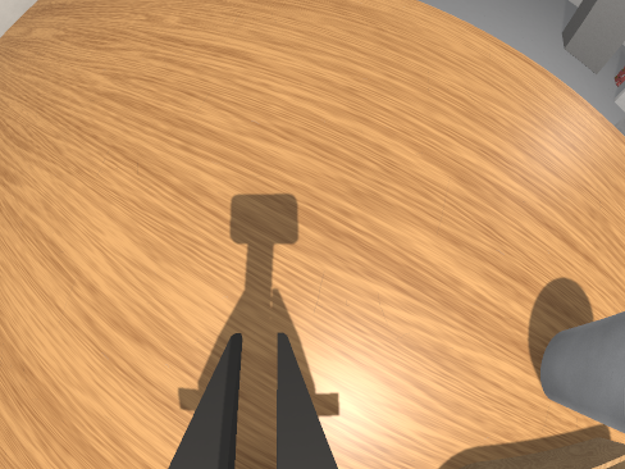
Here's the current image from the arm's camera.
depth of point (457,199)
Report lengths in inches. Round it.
8 inches

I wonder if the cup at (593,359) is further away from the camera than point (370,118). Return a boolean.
false

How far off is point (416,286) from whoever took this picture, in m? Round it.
0.19 metres

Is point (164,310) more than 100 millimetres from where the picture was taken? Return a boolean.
true

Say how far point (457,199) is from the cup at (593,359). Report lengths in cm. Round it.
14 centimetres

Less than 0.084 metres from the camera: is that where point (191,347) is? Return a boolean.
false

